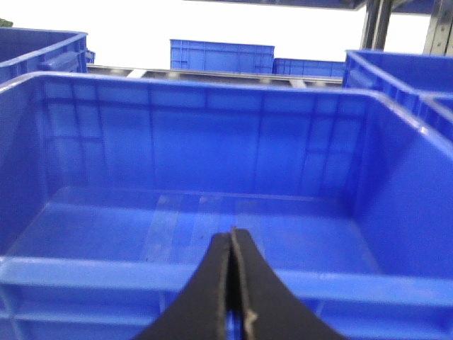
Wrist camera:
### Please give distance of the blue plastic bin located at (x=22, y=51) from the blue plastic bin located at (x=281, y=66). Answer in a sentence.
The distance from the blue plastic bin located at (x=22, y=51) to the blue plastic bin located at (x=281, y=66) is 1089 mm.

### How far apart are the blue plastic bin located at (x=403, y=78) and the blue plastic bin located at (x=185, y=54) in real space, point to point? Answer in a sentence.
The blue plastic bin located at (x=403, y=78) and the blue plastic bin located at (x=185, y=54) sit about 814 mm from each other.

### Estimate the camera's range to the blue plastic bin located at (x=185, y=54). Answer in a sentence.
The blue plastic bin located at (x=185, y=54) appears at a camera distance of 1291 mm.

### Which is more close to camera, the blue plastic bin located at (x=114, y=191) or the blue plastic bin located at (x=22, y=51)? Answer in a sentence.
Between the blue plastic bin located at (x=114, y=191) and the blue plastic bin located at (x=22, y=51), the one that comes first in depth is the blue plastic bin located at (x=114, y=191).

